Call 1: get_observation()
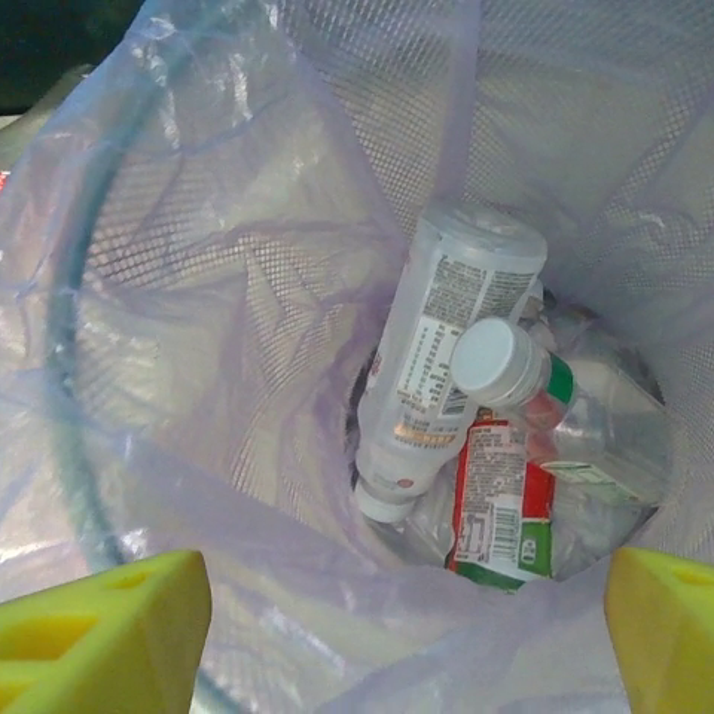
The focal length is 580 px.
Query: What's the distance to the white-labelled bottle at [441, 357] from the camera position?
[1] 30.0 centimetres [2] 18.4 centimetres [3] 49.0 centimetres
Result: [1] 30.0 centimetres
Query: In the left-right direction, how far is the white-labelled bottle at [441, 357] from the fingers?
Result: right by 2.0 centimetres
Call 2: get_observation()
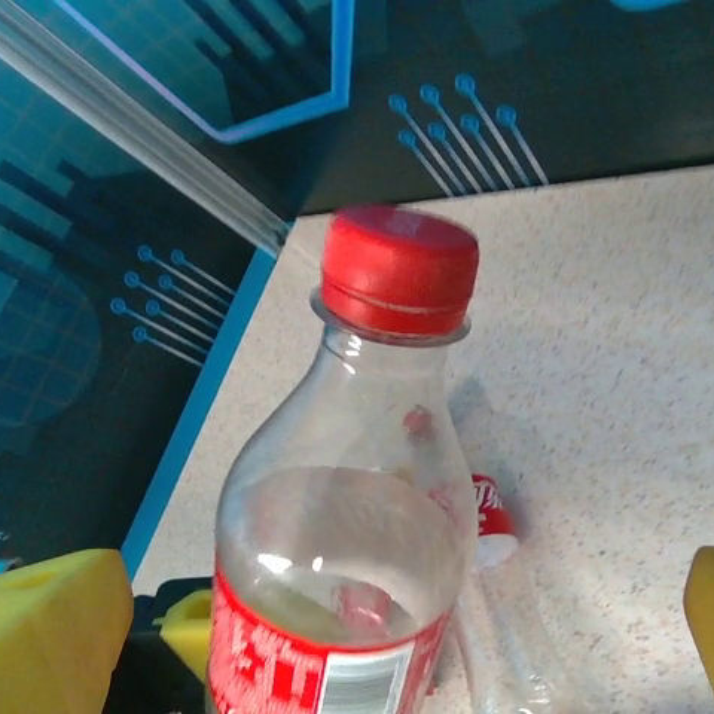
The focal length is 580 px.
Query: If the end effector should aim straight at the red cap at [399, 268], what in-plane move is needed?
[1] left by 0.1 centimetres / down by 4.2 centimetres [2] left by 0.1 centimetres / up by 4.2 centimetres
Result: [2] left by 0.1 centimetres / up by 4.2 centimetres
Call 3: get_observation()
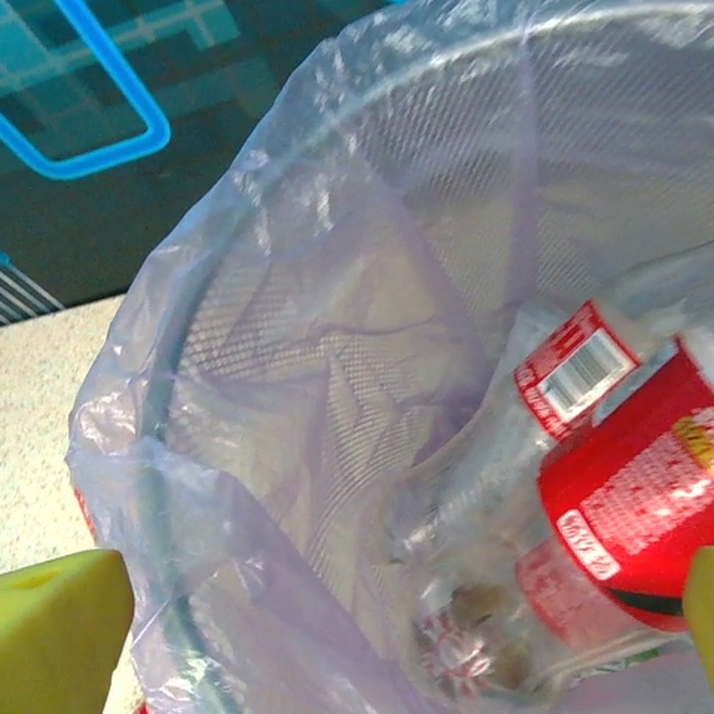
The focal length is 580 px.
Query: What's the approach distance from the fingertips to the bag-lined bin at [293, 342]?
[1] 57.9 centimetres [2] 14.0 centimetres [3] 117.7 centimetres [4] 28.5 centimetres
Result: [2] 14.0 centimetres
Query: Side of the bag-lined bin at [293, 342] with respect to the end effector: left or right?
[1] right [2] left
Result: [2] left
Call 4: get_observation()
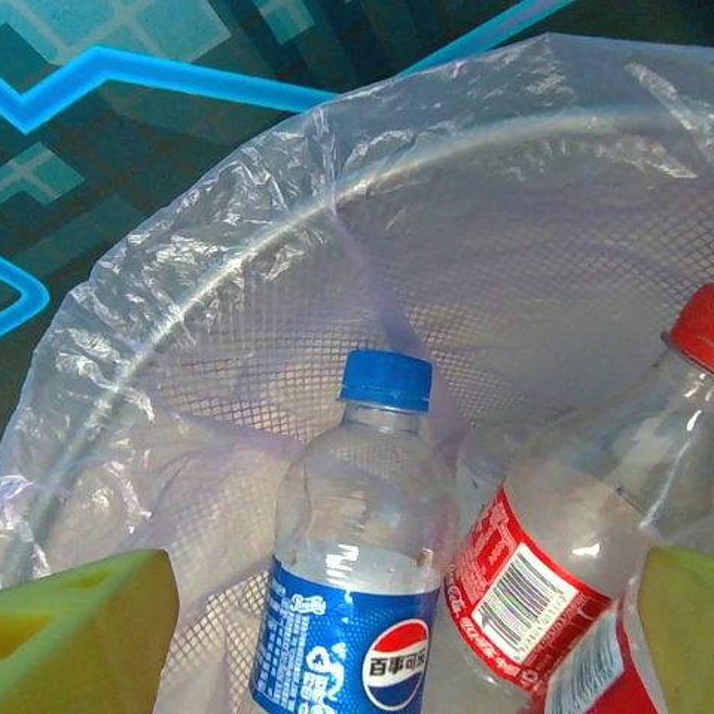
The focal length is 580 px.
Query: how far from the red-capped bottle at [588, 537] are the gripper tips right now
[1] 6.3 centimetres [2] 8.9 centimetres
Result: [2] 8.9 centimetres
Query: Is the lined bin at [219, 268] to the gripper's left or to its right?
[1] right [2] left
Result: [2] left
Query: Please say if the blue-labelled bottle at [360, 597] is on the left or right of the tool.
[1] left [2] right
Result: [1] left
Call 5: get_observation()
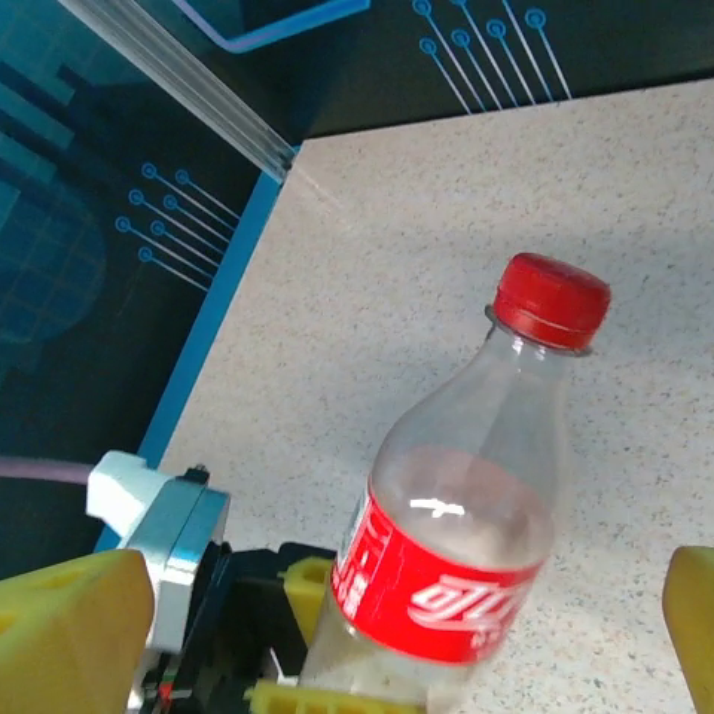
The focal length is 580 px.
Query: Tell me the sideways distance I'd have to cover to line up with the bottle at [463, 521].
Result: right by 1.7 centimetres
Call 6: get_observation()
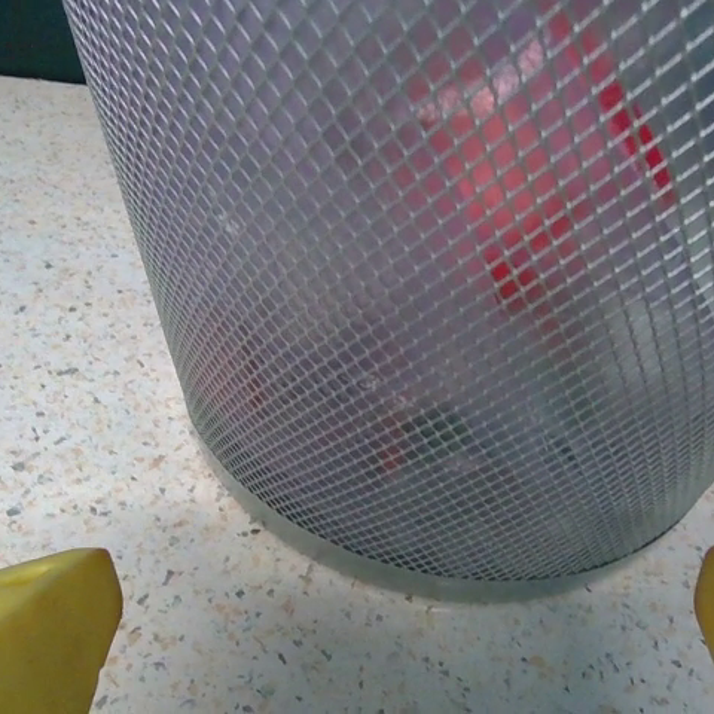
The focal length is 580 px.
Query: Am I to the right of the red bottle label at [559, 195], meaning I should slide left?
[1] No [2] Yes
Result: [1] No
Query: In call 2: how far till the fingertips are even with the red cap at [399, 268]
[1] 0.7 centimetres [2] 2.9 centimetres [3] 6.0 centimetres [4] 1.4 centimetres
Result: [2] 2.9 centimetres
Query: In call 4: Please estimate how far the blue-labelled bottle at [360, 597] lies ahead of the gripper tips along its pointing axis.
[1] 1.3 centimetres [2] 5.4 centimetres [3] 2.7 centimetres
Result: [2] 5.4 centimetres
